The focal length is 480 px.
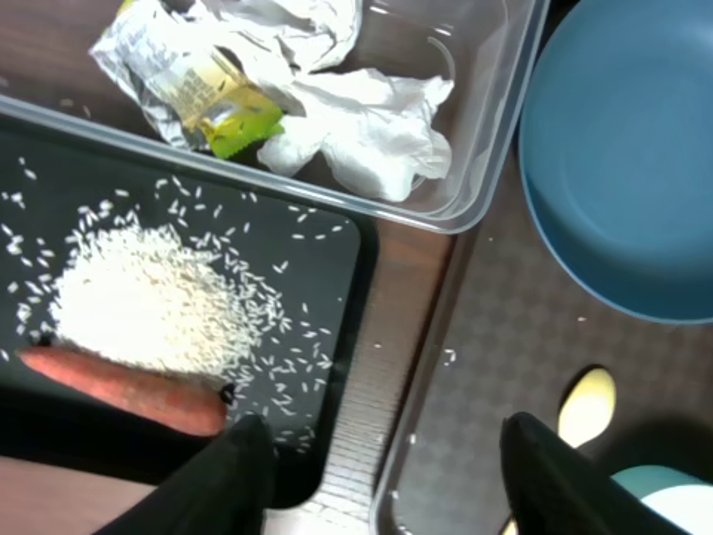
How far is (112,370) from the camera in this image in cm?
30.3

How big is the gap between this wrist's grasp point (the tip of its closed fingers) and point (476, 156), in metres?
0.163

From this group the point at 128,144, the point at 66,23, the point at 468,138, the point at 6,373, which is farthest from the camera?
the point at 6,373

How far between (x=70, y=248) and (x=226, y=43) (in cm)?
15.8

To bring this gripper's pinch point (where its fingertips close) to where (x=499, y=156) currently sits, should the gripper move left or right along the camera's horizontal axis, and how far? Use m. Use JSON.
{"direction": "right", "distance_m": 0.059}

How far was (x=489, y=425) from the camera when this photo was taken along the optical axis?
319 millimetres

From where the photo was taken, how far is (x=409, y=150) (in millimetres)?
254

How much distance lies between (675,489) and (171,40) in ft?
1.305

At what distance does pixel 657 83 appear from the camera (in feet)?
0.963

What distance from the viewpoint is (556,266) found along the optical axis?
309 mm

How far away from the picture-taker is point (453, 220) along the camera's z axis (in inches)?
8.27

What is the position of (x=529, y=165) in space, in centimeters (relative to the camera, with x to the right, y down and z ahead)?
(10.6, -6.2, 29.0)

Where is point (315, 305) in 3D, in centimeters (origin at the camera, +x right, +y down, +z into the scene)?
(-2.6, 2.4, 31.2)

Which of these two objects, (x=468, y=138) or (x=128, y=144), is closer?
(x=128, y=144)

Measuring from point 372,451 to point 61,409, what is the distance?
0.202 m

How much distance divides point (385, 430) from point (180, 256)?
0.570ft

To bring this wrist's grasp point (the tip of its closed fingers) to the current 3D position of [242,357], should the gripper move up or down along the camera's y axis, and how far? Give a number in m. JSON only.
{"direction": "down", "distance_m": 0.024}

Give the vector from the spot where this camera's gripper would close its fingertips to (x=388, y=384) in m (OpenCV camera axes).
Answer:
(0.017, 0.043, 0.223)

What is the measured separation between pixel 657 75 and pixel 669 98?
1.7 cm

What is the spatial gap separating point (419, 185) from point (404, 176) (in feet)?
0.070

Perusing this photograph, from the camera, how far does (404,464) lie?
322 millimetres

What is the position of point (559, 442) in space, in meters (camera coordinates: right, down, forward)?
(0.033, 0.028, 0.076)

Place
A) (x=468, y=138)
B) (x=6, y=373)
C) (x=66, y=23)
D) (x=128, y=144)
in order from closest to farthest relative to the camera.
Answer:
(x=128, y=144) → (x=468, y=138) → (x=66, y=23) → (x=6, y=373)

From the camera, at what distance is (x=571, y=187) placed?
0.301 meters

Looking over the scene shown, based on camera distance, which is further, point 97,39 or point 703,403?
point 703,403

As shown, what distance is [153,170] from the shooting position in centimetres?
30.2

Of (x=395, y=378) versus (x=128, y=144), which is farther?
(x=395, y=378)
